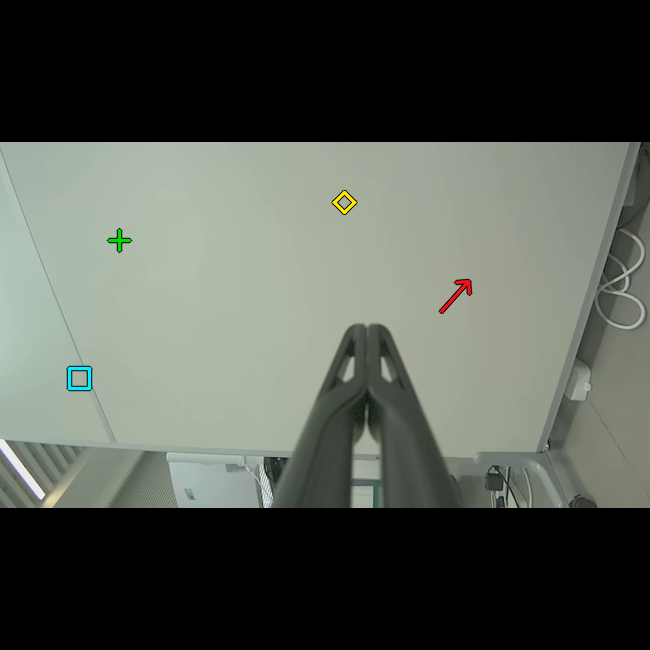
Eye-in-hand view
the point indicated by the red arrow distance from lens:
70.6 centimeters
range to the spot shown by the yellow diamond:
66.8 centimeters
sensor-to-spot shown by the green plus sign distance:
76.3 centimeters
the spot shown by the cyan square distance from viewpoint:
97.6 centimeters
